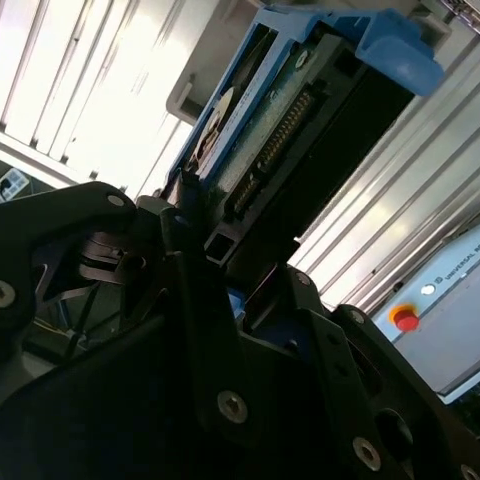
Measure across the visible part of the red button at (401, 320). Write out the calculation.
Physical size ≈ 3.2 cm
Opposite edges: (393, 320), (418, 320)
Size in the image = 418 - 393 = 25 px
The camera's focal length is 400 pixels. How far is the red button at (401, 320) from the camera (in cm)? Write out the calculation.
Distance from the camera = focal length · physical size / size in the image = 400 · 3.2 / 25 = 51.2 cm
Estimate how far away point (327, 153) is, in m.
0.105
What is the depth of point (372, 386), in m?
0.102
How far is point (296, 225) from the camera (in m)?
0.118
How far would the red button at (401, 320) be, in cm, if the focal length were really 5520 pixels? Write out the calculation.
Distance from the camera = focal length · physical size / size in the image = 5520 · 3.2 / 25 = 706.6 cm
